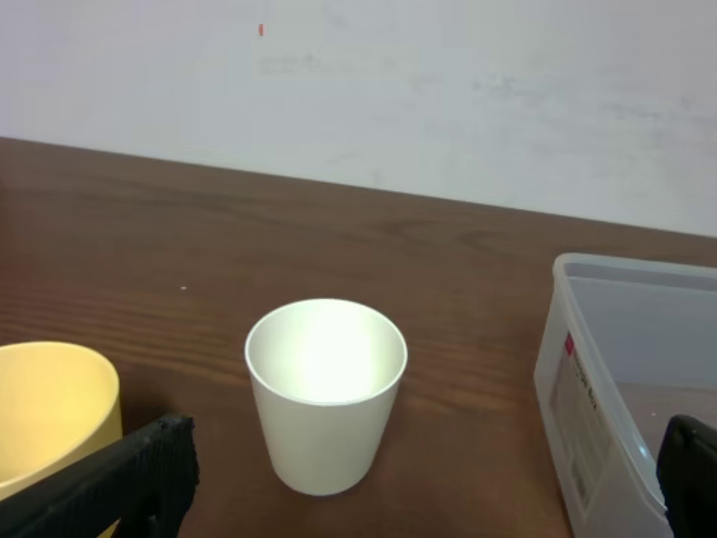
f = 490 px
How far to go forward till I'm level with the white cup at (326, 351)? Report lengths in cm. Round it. 15 centimetres in the pointing direction.
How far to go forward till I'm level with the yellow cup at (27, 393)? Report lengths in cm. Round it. 10 centimetres in the pointing direction.
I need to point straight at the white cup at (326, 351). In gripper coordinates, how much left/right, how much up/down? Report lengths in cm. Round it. To center the white cup at (326, 351) on the tool axis, the gripper moves 5 centimetres to the left and 9 centimetres down.
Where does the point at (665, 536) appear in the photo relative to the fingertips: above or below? In the photo, the point at (665, 536) is below the fingertips.
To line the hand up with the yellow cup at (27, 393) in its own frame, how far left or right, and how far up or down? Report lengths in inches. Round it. In the gripper's own frame, pointing the fingers straight at the yellow cup at (27, 393) calls for a shift of 7 inches to the left and 3 inches down.
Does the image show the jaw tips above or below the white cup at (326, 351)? The jaw tips appear below the white cup at (326, 351) in the image.
